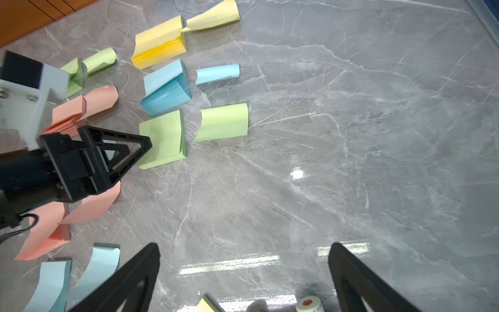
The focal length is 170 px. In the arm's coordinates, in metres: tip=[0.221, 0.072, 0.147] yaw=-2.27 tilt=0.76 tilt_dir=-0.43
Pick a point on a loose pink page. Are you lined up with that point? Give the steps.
Loose pink page: pixel (91, 205)
Where the gripper would land if lowered vertically: (270, 223)
Error right in the image ≈ -0.293 m
Error up in the image ≈ 0.016 m
Image right, in the arm's axes = (cos(yaw), sin(yaw)) = (cos(-2.27), sin(-2.27)) = (-0.644, -0.765)
Image up, in the arm's axes = (-sin(yaw), cos(yaw)) = (0.765, -0.644)
Move = error right × image right + error up × image up = -0.293 × (-0.644, -0.765) + 0.016 × (0.765, -0.644) = (0.201, 0.214) m
Target = tip + move = (0.221, 0.072) + (0.201, 0.214) = (0.422, 0.286) m
Length of the move = √(0.201² + 0.214²) = 0.294 m
Lined up (within 0.02 m)? 0.294 ≥ 0.02, so no
